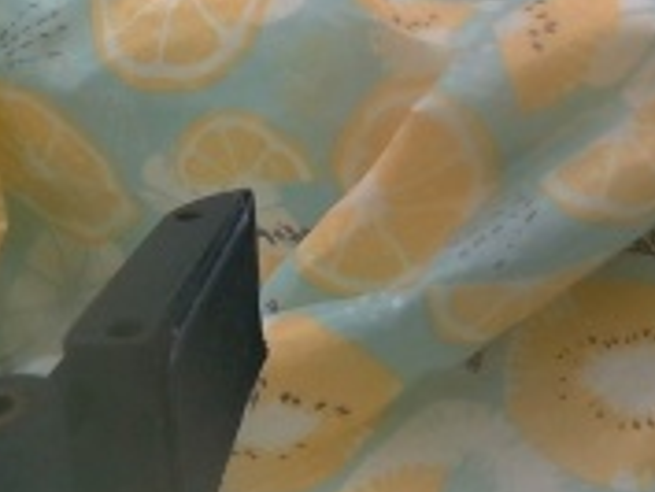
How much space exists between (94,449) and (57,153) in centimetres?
14.2

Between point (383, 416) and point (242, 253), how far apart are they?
6.9cm

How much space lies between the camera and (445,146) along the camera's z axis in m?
0.140

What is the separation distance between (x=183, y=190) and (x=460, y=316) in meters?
0.079

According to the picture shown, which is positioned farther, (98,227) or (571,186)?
(98,227)

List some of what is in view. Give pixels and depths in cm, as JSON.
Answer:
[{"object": "cloth", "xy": [412, 68], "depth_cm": 15.1}]

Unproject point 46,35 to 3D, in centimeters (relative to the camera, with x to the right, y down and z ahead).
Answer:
(-6.6, -5.0, 19.5)

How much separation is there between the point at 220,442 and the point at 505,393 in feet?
0.262

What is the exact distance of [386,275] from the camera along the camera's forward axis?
0.148 meters

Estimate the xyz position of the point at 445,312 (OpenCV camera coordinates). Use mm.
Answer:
(21, 12, 141)

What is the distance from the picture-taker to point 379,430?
0.506 ft

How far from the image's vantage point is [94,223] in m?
0.209

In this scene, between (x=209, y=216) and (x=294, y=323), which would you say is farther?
(x=294, y=323)

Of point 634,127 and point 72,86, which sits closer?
point 634,127

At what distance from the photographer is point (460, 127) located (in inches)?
5.47

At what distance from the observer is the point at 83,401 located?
7.3cm

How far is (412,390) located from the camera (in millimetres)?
155

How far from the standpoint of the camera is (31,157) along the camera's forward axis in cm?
20.7
